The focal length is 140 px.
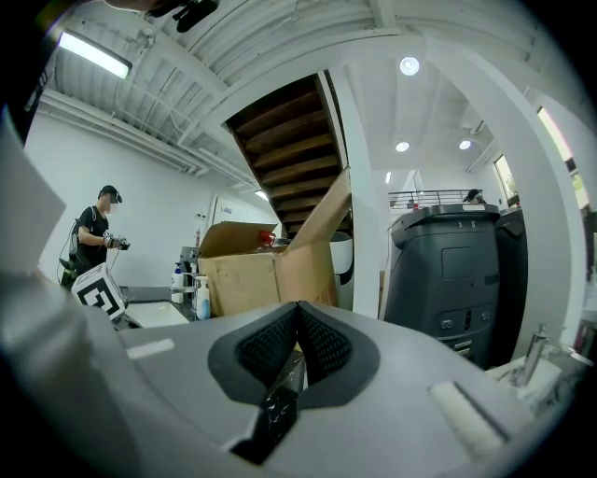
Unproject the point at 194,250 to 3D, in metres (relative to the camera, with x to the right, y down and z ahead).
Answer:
(-0.890, 0.135, 1.038)

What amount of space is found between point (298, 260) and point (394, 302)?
0.605 m

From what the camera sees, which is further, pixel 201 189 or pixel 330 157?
pixel 201 189

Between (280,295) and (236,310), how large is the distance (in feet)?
0.716

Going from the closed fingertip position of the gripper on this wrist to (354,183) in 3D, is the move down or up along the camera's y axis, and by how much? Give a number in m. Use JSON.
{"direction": "up", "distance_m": 0.270}

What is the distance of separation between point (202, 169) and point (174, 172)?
1.773ft

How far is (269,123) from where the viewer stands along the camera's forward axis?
143.2 cm

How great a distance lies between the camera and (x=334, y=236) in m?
1.281

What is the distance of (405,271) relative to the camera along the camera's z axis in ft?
1.829

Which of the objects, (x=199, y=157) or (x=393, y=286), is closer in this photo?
(x=393, y=286)

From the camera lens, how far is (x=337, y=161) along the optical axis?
1549 mm

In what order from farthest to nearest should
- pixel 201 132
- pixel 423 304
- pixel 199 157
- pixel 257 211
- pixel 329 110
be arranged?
pixel 257 211 > pixel 199 157 > pixel 201 132 > pixel 329 110 > pixel 423 304

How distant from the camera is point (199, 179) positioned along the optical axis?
2326 mm

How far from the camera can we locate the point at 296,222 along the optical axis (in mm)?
2525

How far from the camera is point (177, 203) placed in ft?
6.544

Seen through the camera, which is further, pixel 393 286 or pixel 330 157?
pixel 330 157

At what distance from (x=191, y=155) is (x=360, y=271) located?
9.234ft

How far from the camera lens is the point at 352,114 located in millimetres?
605

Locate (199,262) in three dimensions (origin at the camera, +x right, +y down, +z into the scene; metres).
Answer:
(-0.475, 0.133, 0.583)

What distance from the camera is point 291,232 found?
2.673 metres

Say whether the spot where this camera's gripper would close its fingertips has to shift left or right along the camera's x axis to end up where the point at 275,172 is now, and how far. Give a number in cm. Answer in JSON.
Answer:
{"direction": "left", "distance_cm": 33.6}

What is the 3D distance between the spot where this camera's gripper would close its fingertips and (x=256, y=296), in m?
0.329

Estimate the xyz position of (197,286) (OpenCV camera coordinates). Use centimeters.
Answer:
(-43.3, 21.8, 50.5)

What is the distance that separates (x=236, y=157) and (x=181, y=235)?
1.694 metres

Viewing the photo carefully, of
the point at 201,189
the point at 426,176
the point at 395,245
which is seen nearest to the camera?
the point at 395,245

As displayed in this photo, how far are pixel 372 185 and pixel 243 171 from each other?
2.533 metres

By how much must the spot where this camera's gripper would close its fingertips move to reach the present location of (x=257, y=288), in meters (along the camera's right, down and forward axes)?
(-0.110, 0.098, 0.272)
